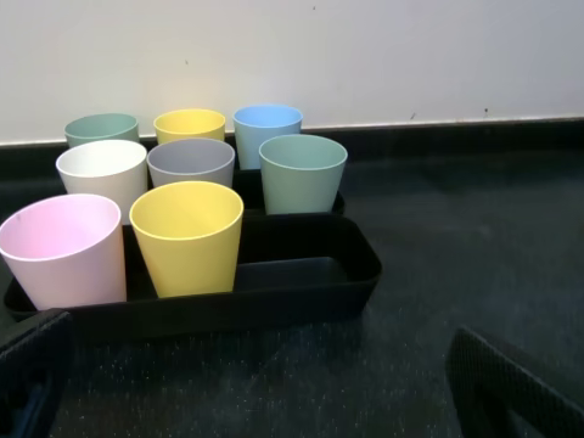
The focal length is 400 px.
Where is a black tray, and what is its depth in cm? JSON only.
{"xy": [310, 267], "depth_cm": 34.0}
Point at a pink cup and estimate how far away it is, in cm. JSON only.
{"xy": [59, 239], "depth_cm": 27.3}
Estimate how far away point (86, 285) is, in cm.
24.1
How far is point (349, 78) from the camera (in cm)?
46.6
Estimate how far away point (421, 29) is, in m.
0.447
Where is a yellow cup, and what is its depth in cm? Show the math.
Position in the image: (185, 213)
Edges: (183, 181), (194, 294)
Size in pixels = √((194 - 183)² + (294 - 181)²) = 114 px
Actual size ≈ 8.2 cm
Depth = focal length × actual size / size in pixels = 400 × 8.2 / 114 = 28.8 cm
